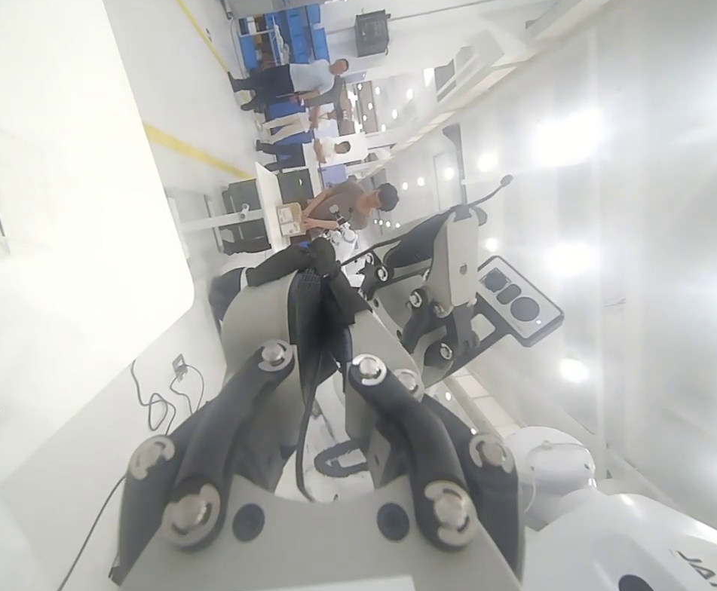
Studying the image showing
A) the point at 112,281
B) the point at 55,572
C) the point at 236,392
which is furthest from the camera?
the point at 55,572

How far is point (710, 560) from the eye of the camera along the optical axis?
32.5cm

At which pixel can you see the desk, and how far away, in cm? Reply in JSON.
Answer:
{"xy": [15, 36], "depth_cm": 30.9}

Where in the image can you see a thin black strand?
(306, 430)

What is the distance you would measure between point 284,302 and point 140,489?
2.38 inches

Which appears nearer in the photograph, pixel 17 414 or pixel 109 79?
pixel 17 414

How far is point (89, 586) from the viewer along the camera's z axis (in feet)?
3.239

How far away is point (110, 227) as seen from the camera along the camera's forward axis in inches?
16.27

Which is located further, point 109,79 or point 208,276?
point 208,276

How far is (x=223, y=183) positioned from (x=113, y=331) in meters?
3.110

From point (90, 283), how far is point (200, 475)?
1.348 feet

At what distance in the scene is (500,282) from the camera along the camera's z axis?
264mm

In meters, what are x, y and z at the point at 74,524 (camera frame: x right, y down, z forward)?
(-0.855, 0.682, 0.962)

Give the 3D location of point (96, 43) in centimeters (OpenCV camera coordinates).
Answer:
(-38.9, -37.4, 44.8)

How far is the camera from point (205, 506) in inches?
2.35

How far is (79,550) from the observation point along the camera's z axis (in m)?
0.971

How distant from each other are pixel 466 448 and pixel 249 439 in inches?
1.93

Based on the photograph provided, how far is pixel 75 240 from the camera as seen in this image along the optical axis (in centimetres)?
34.9

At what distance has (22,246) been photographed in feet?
0.928

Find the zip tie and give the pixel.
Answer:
[497,187]
